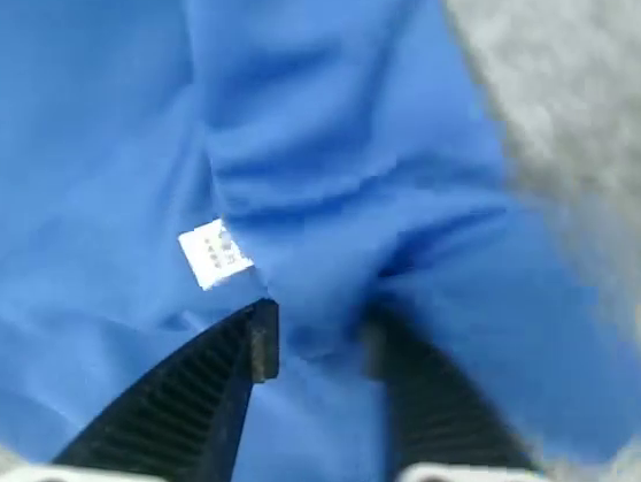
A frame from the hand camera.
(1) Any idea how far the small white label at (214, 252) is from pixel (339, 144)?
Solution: The small white label at (214, 252) and pixel (339, 144) are 4.7 cm apart.
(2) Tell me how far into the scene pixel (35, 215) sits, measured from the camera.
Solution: The estimated depth of pixel (35, 215) from the camera is 14.4 cm.
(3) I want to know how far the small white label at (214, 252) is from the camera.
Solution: The small white label at (214, 252) has a depth from the camera of 14.4 cm.
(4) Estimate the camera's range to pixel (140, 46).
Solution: Pixel (140, 46) has a depth from the camera of 12.8 cm.
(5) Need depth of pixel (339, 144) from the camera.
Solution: Pixel (339, 144) sits 12.7 cm from the camera.
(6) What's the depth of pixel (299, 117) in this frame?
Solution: The depth at pixel (299, 117) is 12.4 cm.
